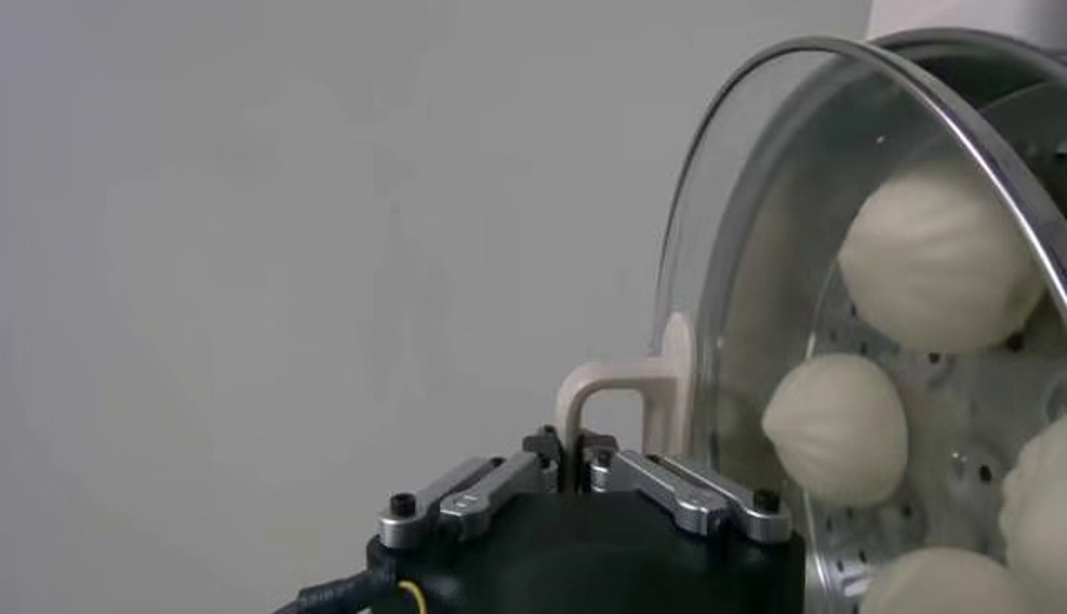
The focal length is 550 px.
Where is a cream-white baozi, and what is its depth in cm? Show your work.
Position in the image: (836, 424)
Edges: (782, 464), (899, 400)
Apparent span = √((899 − 782)² + (464 − 400)²) = 133 px
Physical span ≈ 6.2 cm
Depth = focal length × physical span / apparent span = 550 × 6.2 / 133 = 25.6 cm
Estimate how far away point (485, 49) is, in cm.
49.8
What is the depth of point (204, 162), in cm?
51.2
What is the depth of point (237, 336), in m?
0.528
